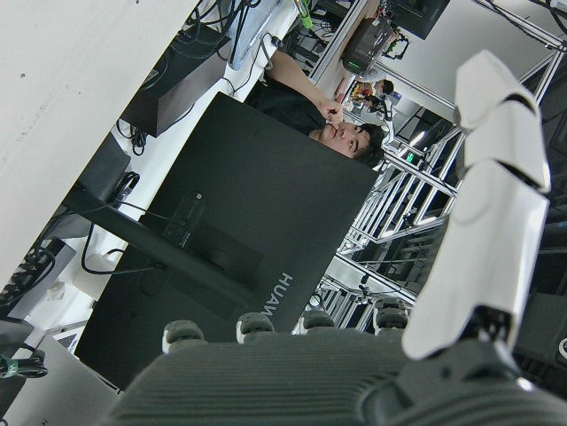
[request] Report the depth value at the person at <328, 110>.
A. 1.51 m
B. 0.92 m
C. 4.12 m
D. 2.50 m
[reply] A
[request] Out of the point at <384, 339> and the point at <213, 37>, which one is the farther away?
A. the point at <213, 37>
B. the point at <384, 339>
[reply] A
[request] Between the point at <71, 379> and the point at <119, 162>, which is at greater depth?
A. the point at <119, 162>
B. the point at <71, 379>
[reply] B
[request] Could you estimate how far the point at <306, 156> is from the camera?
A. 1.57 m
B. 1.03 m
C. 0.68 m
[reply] C
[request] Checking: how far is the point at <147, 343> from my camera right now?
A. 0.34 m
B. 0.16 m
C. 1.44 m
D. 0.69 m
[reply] D
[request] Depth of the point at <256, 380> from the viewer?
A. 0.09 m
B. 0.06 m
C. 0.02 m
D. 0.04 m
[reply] A
